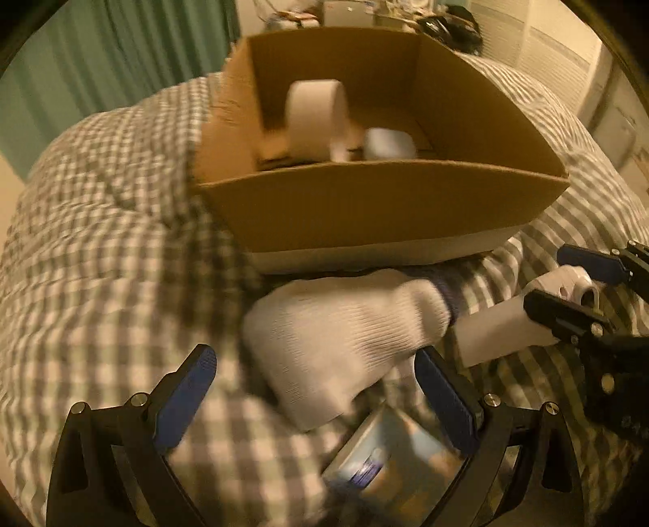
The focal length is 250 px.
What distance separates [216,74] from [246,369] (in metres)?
0.480

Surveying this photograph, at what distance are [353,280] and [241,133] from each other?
0.396ft

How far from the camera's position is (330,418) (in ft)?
0.314

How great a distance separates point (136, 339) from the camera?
9.8 cm

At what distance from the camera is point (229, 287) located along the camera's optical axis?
0.164m

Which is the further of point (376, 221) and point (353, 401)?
point (353, 401)

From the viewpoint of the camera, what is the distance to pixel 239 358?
13.4 centimetres

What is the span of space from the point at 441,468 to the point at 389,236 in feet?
0.396

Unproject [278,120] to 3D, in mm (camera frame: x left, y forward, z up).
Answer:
(40, 235, 172)

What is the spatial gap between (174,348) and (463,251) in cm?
17.9

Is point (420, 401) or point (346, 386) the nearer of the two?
point (346, 386)

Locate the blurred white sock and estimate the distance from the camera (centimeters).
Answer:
(345, 320), 10.4 centimeters

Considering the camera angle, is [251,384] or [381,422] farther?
[251,384]

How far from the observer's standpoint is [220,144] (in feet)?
0.340

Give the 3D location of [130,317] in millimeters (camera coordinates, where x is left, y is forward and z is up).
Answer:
(98, 103, -22)

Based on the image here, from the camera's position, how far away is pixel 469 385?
0.234 ft

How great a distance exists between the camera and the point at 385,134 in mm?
190

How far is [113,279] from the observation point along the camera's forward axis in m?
0.118
